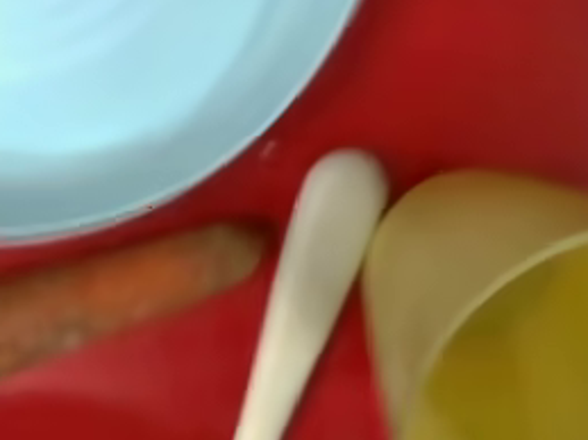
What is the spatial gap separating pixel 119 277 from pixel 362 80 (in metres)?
0.079

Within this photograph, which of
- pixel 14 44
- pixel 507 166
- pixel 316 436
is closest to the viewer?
pixel 14 44

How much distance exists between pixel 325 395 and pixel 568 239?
0.388 ft

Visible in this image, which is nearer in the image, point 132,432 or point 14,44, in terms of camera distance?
point 14,44

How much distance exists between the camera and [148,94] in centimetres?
18.4

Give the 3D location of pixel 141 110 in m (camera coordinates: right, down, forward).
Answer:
(-0.038, -0.027, 0.185)

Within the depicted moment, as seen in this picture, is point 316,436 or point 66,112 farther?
point 316,436

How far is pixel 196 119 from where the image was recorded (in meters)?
0.184

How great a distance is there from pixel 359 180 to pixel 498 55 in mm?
48

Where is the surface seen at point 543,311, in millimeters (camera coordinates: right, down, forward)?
(63, 23, 183)

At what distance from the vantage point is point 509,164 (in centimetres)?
19.9

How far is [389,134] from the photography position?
0.194 meters

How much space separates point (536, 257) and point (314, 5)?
0.280 ft

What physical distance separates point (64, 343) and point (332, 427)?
0.277 feet

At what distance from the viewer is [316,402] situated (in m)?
0.218

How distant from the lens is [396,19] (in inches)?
7.30

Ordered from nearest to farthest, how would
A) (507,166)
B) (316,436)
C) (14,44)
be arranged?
(14,44)
(507,166)
(316,436)

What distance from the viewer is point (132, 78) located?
18.2 cm

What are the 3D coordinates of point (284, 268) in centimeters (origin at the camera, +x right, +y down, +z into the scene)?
(-0.2, 1.3, 19.7)

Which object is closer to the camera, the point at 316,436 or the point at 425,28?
the point at 425,28

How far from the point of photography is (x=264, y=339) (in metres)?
0.204

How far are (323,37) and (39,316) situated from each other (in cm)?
9.6

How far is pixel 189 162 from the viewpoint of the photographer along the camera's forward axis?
0.179 metres
